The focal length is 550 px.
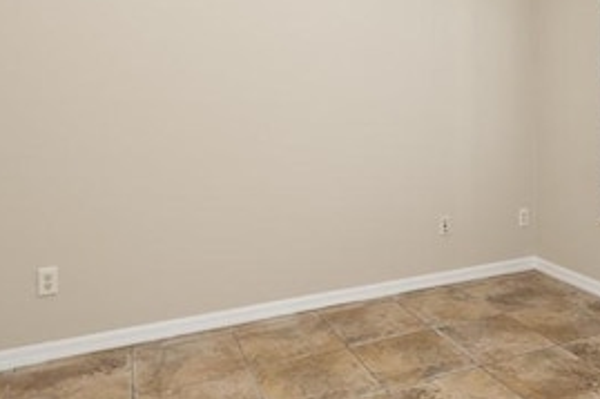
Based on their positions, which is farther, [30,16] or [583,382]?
[30,16]

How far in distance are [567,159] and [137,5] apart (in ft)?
8.87

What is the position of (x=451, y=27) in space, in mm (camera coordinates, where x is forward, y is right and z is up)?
(3380, 994, 1121)

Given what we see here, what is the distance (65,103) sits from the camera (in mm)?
2904

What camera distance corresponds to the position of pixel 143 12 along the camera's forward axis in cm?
290

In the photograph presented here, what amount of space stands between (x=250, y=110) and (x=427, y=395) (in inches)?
66.3

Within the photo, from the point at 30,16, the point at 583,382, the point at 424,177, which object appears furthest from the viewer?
the point at 424,177

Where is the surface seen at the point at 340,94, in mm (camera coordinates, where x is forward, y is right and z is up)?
(3251, 258, 628)

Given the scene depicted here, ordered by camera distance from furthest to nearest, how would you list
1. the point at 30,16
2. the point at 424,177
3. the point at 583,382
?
the point at 424,177 → the point at 30,16 → the point at 583,382

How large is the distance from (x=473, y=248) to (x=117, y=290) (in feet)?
6.86

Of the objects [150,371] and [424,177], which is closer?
[150,371]

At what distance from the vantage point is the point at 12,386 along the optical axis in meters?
2.88

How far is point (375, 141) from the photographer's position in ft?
11.0

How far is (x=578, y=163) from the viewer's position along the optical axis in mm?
3313

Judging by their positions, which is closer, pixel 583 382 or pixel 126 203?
pixel 583 382

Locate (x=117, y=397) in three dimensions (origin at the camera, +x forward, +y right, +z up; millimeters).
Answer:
(2673, -670, -756)

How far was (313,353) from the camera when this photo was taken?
288 cm

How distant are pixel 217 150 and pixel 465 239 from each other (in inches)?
66.9

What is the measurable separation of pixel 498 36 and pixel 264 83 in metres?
1.64

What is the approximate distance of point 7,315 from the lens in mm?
3021

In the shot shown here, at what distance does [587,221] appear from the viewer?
3279mm

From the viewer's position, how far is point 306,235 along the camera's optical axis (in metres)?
3.35

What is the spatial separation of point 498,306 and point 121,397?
1.92 meters
